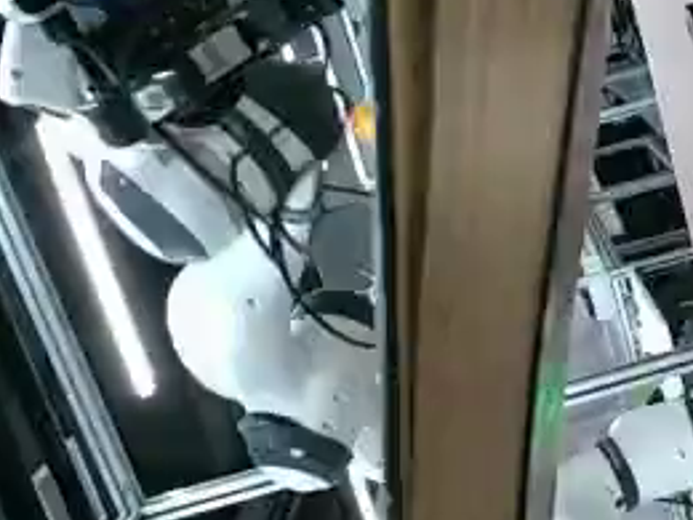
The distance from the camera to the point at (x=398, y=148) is 0.09m.
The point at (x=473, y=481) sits 0.10m from the camera.
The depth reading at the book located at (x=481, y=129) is 0.09m.
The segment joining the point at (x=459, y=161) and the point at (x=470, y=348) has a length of 0.02m.
